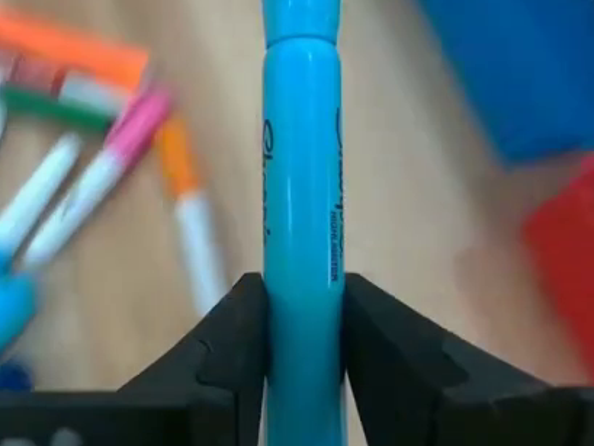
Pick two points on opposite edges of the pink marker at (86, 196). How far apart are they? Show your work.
Real size ≈ 8.7 cm
Edges: (36, 266), (164, 92)
Apparent size = √((164 - 36)² + (266 - 92)²) = 216 px
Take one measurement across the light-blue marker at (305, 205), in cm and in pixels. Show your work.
Real size ≈ 1.6 cm
Edges: (264, 206), (342, 205)
Apparent size = √((342 - 264)² + (206 - 205)²) = 78 px
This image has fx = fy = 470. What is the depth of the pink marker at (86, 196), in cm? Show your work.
Depth = focal length × real size / apparent size = 470 × 8.7 / 216 = 18.9 cm
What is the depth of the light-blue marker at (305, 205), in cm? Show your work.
Depth = focal length × real size / apparent size = 470 × 1.6 / 78 = 9.6 cm
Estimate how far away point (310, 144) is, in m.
0.093
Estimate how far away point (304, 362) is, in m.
0.091
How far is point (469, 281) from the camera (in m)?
0.204
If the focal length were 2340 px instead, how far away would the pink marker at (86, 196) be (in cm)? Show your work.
Depth = focal length × real size / apparent size = 2340 × 8.7 / 216 = 94.2 cm
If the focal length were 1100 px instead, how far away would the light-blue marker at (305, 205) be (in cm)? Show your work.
Depth = focal length × real size / apparent size = 1100 × 1.6 / 78 = 22.6 cm
